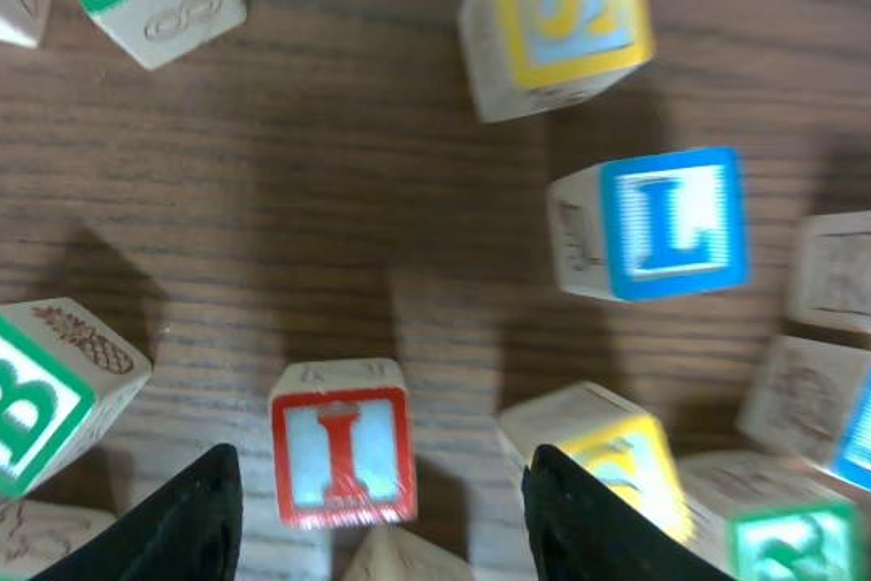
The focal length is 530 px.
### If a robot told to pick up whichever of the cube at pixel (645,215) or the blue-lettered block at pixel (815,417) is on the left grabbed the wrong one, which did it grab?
the blue-lettered block

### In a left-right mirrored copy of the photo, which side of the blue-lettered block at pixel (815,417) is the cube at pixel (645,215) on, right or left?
right

